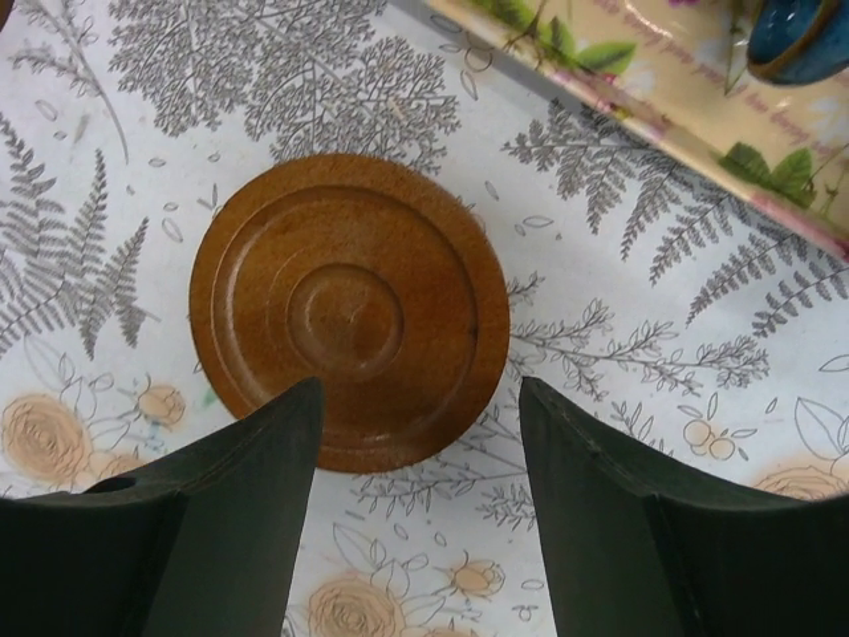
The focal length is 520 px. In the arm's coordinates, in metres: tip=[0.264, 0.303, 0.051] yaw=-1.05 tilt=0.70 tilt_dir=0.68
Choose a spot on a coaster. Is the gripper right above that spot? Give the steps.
Coaster: at (346, 272)
Where the gripper would land: (432, 366)
Offset right in the image ≈ -0.028 m
Offset up in the image ≈ 0.031 m
Image right, in the arm's axes = (cos(yaw), sin(yaw)) = (cos(-1.05), sin(-1.05)) = (0.498, -0.867)
Image up, in the arm's axes = (-sin(yaw), cos(yaw)) = (0.867, 0.498)
Move = offset right × image right + offset up × image up = -0.028 × (0.498, -0.867) + 0.031 × (0.867, 0.498) = (0.013, 0.040) m
New position = tip + move = (0.264, 0.303) + (0.013, 0.040) = (0.277, 0.343) m
Length of the move = √(0.013² + 0.040²) = 0.042 m
Lined up (within 0.02 m)? 0.042 ≥ 0.02, so no
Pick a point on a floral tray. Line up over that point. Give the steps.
Floral tray: at (658, 65)
Where the gripper would land: (432, 366)
Offset right in the image ≈ 0.066 m
Offset up in the image ≈ 0.093 m
Image right, in the arm's axes = (cos(yaw), sin(yaw)) = (cos(-1.05), sin(-1.05)) = (0.498, -0.867)
Image up, in the arm's axes = (-sin(yaw), cos(yaw)) = (0.867, 0.498)
Move = offset right × image right + offset up × image up = 0.066 × (0.498, -0.867) + 0.093 × (0.867, 0.498) = (0.113, -0.011) m
New position = tip + move = (0.264, 0.303) + (0.113, -0.011) = (0.377, 0.292) m
Length of the move = √(0.113² + (-0.011)²) = 0.114 m
Lined up to begin with (within 0.02 m)? 0.114 ≥ 0.02, so no
